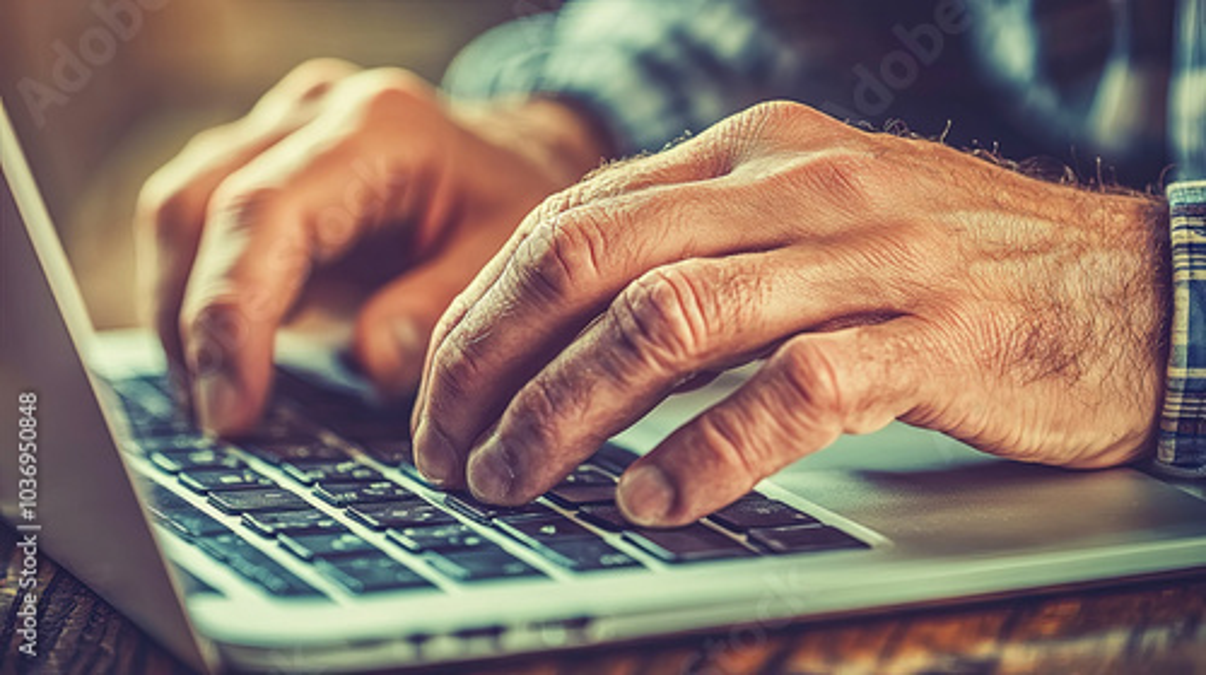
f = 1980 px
* **the laptop keyboard distance to camera:** 435 millimetres.
* **depth of the keyboard key at x=686, y=543:** 416 millimetres.
* **pixel x=922, y=182 distance from viewpoint:** 505 millimetres.
* **distance between the laptop keyboard at x=401, y=514 and the keyboard key at x=686, y=543:** 64 millimetres.
* **pixel x=551, y=401 z-depth:** 450 millimetres.
* **pixel x=922, y=182 → pixel x=580, y=415 length:** 118 millimetres.
